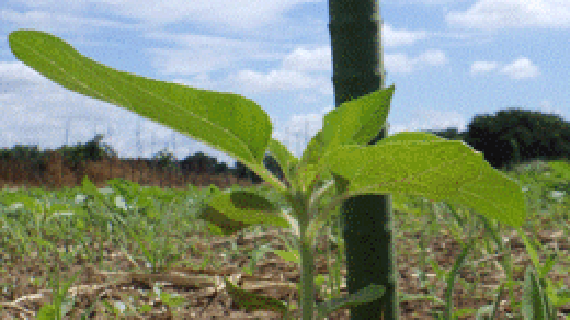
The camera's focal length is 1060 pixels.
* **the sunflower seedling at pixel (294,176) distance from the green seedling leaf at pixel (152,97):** 4.8 cm
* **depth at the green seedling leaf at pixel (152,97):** 25.4 cm
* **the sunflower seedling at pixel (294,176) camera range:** 28.3 cm
